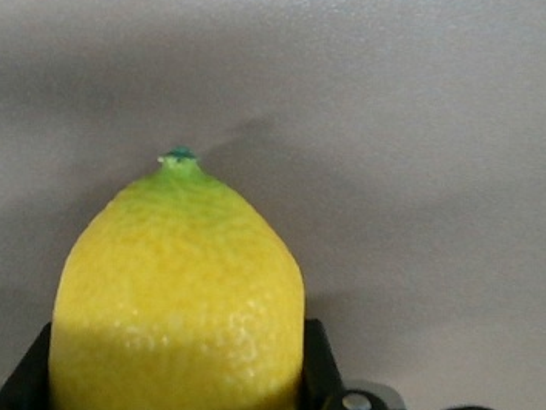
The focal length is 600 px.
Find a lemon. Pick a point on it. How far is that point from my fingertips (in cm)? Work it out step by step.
Where the fingertips would meet: at (183, 344), depth ≈ 16.4 cm
Lemon: at (179, 324), depth ≈ 11.8 cm
Forward = object depth − fingertip depth = 11.8 − 16.4 = -4.6 cm
Right of the fingertips ≈ 0.2 cm
Down from the fingertips ≈ -2.1 cm
Total distance = √(forward² + right² + down²) = √((-4.6)² + 0.2² + (-2.1)²) = 5.1 cm
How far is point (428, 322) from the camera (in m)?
0.175
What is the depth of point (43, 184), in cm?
16.6
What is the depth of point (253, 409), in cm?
11.8
